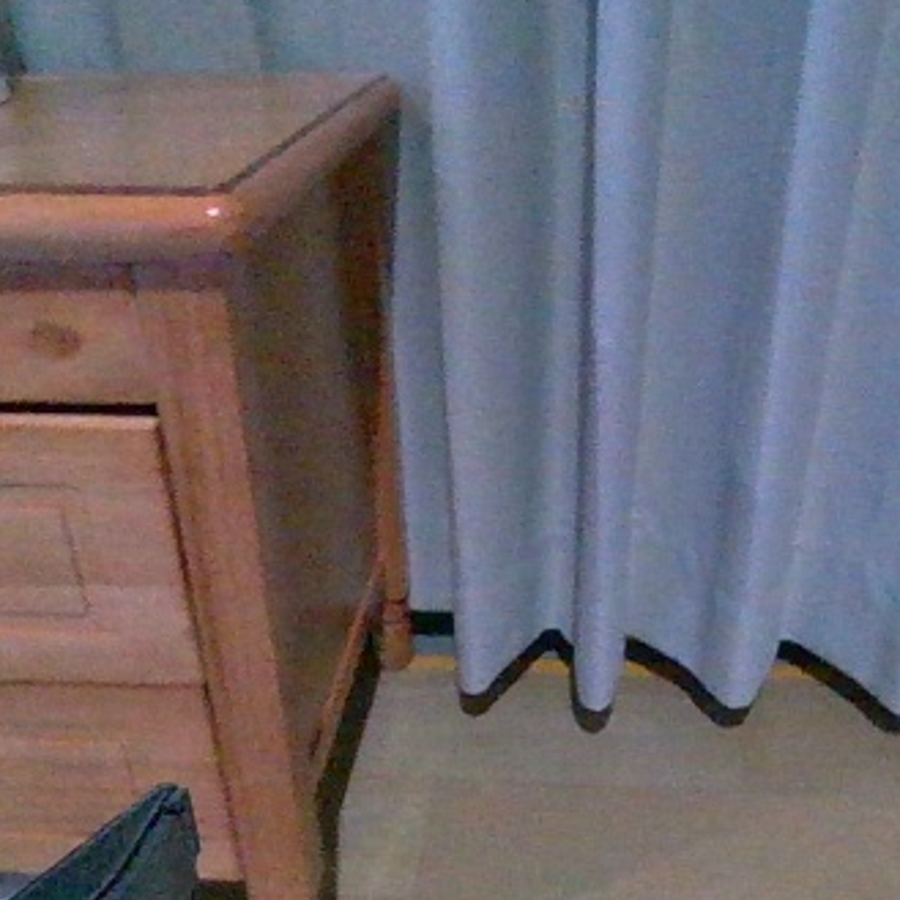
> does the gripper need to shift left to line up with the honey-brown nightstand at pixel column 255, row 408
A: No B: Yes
B
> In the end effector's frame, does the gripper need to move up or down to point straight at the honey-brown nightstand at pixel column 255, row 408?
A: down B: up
A
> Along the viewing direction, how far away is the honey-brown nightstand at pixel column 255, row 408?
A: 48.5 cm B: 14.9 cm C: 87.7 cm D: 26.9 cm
A
